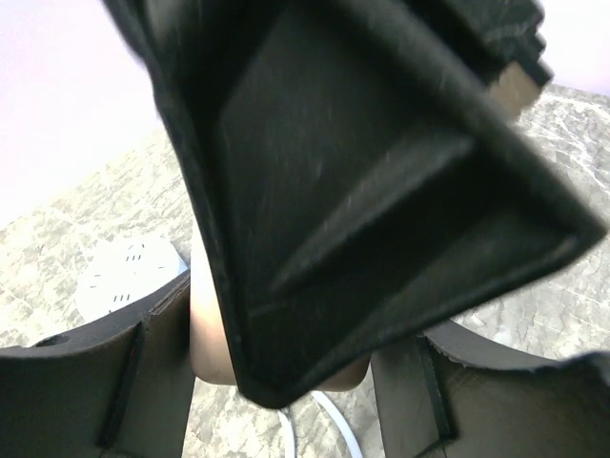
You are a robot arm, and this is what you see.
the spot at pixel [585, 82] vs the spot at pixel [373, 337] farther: The spot at pixel [585, 82].
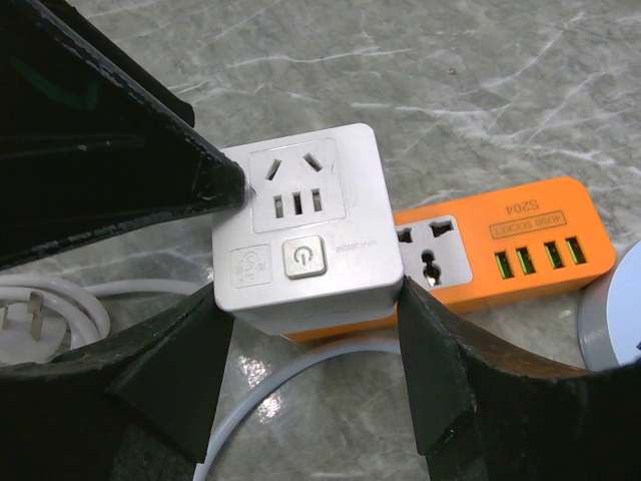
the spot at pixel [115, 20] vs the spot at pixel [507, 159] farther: The spot at pixel [115, 20].
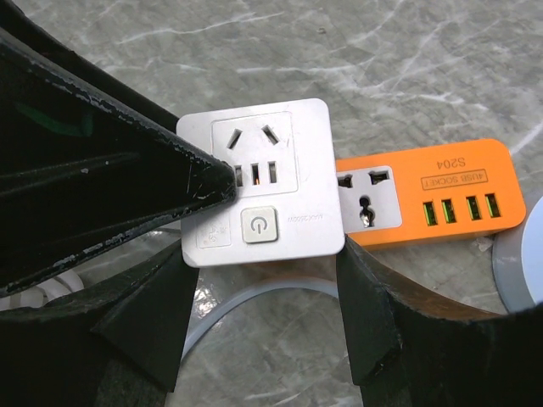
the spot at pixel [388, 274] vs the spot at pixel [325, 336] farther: The spot at pixel [325, 336].
